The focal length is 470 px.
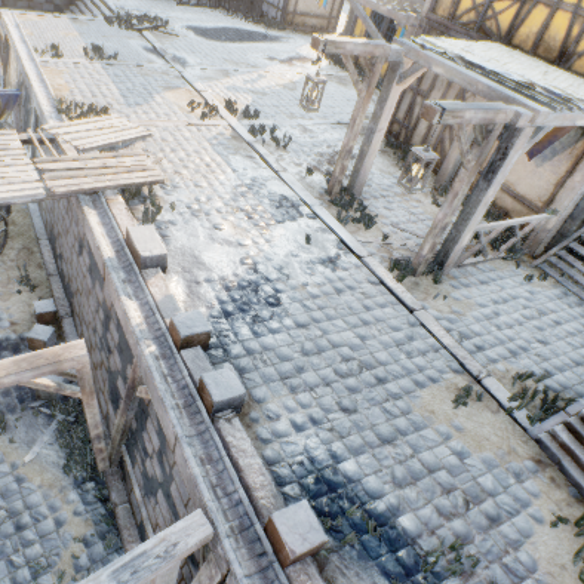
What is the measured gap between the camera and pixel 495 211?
1103cm

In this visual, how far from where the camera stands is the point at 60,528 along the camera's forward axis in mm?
6970

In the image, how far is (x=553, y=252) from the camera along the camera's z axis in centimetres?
995

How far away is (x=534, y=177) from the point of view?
10.5 meters

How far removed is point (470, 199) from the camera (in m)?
8.07

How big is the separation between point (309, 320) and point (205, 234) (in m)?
2.46

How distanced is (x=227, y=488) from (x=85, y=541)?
3636mm

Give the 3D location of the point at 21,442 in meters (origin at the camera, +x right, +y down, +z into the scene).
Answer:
(-4.72, 2.62, 7.78)

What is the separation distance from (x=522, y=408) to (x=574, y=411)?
570mm

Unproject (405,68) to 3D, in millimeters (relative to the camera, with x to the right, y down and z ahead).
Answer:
(2004, -4042, 8913)

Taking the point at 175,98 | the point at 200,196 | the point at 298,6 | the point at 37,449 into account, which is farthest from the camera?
the point at 298,6

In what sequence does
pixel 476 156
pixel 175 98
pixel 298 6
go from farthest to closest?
pixel 298 6, pixel 175 98, pixel 476 156

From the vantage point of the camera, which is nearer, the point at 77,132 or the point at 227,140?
the point at 77,132

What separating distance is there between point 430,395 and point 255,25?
19656 millimetres

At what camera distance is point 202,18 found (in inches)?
781

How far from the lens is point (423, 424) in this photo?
241 inches

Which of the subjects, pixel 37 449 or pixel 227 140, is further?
pixel 227 140

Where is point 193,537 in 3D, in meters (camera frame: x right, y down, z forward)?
(-0.92, 2.25, 4.24)

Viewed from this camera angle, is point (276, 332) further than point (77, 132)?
No

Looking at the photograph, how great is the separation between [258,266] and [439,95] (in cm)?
733

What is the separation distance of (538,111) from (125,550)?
8.69 meters

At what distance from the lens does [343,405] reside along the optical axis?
603 cm

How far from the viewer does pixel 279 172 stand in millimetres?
10413
